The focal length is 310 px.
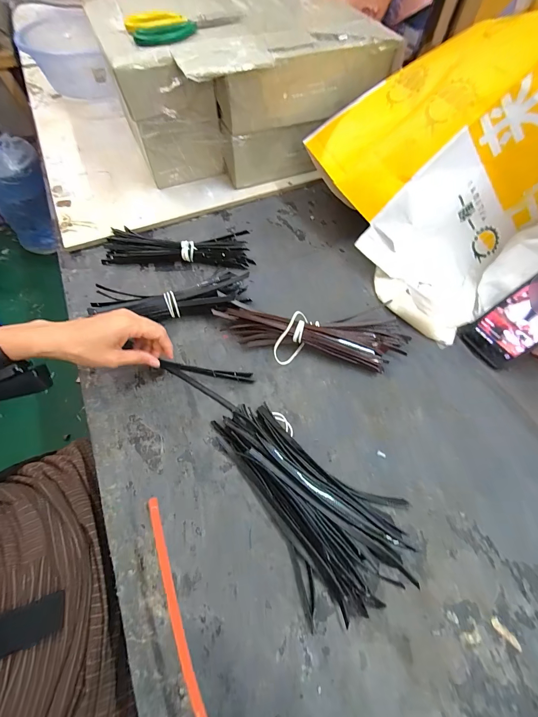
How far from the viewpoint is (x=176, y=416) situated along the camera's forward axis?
16.35 inches

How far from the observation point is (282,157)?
60.8 centimetres

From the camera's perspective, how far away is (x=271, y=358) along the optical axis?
1.510 ft

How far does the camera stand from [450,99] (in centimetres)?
43.2

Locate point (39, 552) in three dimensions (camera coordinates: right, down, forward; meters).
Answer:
(-0.247, 0.209, 0.337)

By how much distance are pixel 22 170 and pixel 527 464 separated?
1.81 metres

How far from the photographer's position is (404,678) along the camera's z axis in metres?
0.29

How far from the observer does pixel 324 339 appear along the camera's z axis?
45.2 cm

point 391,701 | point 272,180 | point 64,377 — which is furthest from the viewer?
point 64,377

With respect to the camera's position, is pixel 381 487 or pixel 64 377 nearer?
pixel 381 487

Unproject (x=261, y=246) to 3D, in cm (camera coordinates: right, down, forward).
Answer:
(-1.4, -20.6, 57.7)

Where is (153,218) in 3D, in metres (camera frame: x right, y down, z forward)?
(-0.219, -0.266, 0.593)

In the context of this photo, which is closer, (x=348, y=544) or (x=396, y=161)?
(x=348, y=544)

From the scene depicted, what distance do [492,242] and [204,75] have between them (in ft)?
1.75

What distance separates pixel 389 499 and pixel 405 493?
21mm

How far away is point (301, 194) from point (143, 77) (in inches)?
12.60

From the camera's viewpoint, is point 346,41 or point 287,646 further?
point 346,41

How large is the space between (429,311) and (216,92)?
51.5cm

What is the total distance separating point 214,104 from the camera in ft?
1.77

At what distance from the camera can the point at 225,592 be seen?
0.32 meters

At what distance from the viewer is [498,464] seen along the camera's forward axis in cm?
39.1

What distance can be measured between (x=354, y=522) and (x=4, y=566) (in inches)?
14.06

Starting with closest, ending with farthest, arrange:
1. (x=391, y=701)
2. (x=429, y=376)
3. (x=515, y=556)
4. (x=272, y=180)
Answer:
(x=391, y=701) → (x=515, y=556) → (x=429, y=376) → (x=272, y=180)
